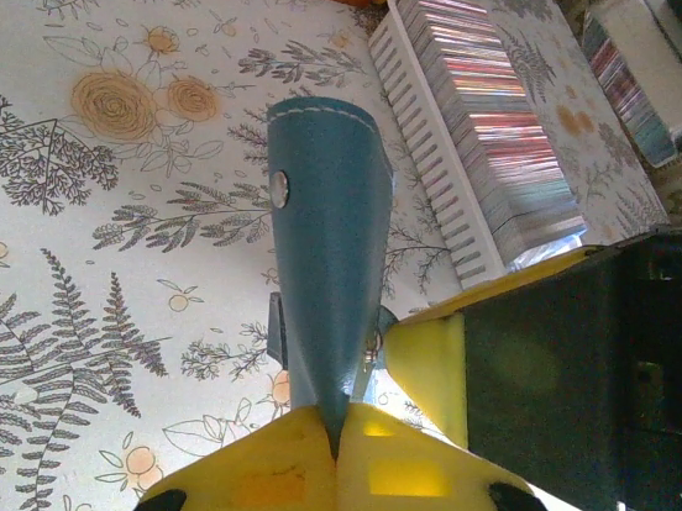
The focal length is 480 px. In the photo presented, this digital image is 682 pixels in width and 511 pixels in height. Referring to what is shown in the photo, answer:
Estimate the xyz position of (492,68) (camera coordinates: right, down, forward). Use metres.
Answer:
(0.107, -0.133, 0.343)

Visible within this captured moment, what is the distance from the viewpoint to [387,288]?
289 mm

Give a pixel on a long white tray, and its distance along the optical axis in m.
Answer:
(429,132), 0.325 m

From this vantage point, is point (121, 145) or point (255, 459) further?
point (121, 145)

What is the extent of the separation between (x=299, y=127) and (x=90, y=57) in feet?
0.66

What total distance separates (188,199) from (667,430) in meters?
0.21

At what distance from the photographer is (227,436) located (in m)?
0.21

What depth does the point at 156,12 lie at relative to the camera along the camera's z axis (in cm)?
26.6

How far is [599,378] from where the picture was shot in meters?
0.10

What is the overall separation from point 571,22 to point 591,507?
0.73 metres

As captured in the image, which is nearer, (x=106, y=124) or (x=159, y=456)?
(x=159, y=456)

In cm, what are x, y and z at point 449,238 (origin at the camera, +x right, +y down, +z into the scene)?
(7.3, -1.1, 32.9)

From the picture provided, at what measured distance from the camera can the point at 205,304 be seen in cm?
22.3

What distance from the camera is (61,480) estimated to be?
16.8 cm

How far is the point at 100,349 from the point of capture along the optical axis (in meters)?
0.19

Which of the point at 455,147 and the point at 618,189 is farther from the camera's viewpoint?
the point at 618,189

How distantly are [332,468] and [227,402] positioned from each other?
15.5 centimetres

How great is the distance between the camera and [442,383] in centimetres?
12.3
